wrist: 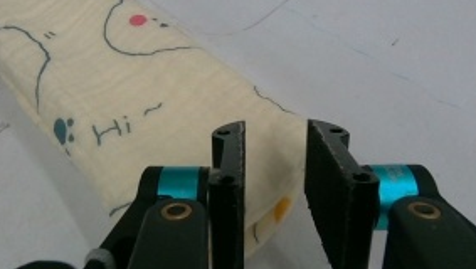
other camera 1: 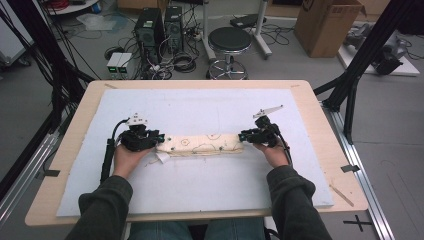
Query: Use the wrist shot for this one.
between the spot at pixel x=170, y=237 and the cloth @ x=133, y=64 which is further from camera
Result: The cloth @ x=133, y=64.
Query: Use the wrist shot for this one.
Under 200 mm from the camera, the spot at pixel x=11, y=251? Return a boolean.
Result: True
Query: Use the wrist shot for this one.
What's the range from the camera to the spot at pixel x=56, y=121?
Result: 135 mm.
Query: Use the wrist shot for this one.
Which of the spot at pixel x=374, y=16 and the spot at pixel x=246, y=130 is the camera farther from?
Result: The spot at pixel x=374, y=16.
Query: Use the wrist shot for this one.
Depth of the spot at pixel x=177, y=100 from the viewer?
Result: 134 mm.
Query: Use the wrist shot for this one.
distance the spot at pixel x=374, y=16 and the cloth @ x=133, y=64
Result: 105 mm.
